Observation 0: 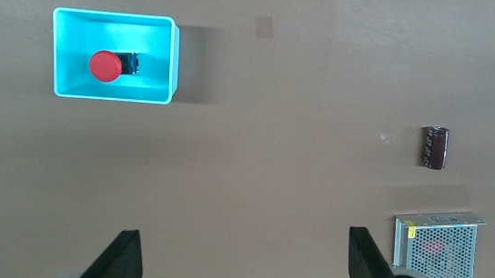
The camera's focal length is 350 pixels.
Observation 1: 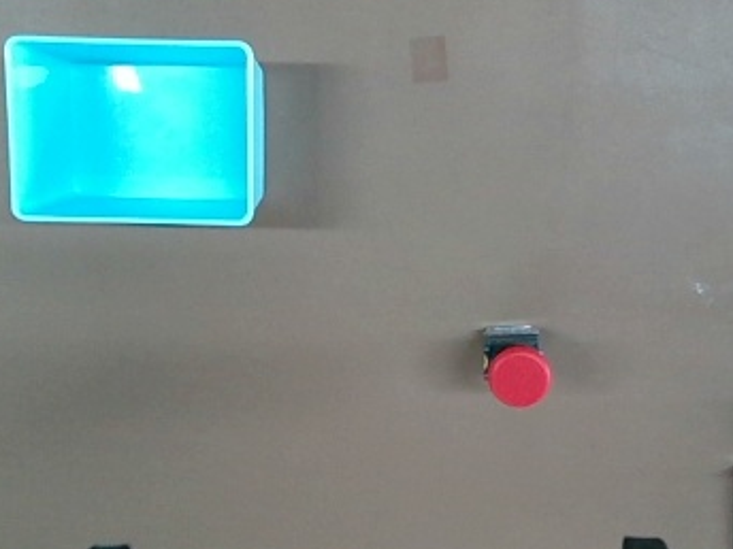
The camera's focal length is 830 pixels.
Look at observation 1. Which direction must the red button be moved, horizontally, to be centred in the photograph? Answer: left
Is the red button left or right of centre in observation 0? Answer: left
